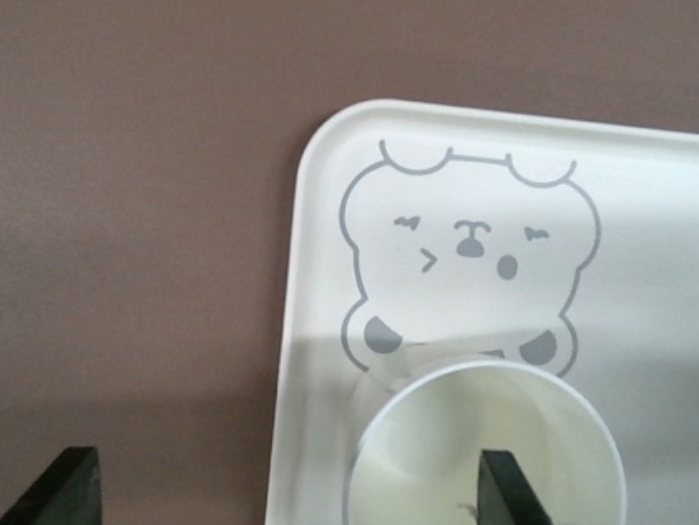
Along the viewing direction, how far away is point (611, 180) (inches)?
That's 10.1 inches.
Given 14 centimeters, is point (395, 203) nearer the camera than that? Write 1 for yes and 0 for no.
0
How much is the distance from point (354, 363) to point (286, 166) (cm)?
Roughly 8.0 centimeters.
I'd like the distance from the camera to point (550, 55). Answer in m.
About 0.256 meters.
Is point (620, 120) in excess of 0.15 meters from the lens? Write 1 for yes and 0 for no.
1
